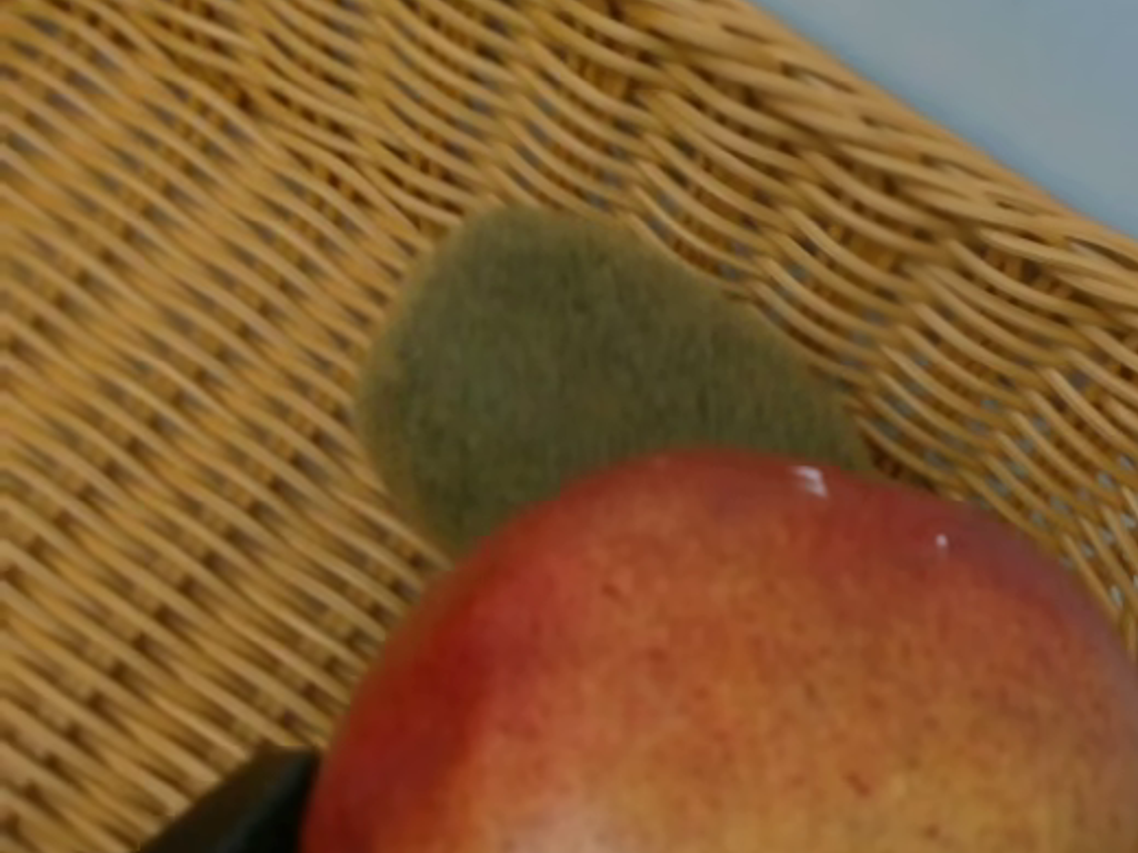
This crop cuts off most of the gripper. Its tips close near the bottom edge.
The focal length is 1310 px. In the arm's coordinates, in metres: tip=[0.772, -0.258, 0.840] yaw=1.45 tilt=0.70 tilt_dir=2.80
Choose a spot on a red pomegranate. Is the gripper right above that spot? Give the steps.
Red pomegranate: pixel (756, 731)
Going straight down, the gripper lands at: (748, 814)
Offset right in the picture ≈ -0.008 m
Offset up in the picture ≈ 0.004 m
Picture right, in the arm's axes = (cos(yaw), sin(yaw)) = (cos(1.45), sin(1.45)) = (0.121, 0.993)
Picture up, in the arm's axes = (-sin(yaw), cos(yaw)) = (-0.993, 0.121)
Move = offset right · picture right + offset up · picture up = -0.008 · (0.121, 0.993) + 0.004 · (-0.993, 0.121) = (-0.005, -0.007) m
Target = tip + move = (0.772, -0.258) + (-0.005, -0.007) = (0.767, -0.265) m
Length of the move = √((-0.005)² + (-0.007)²) = 0.009 m
Lined up (within 0.02 m)? 0.009 < 0.02, so yes
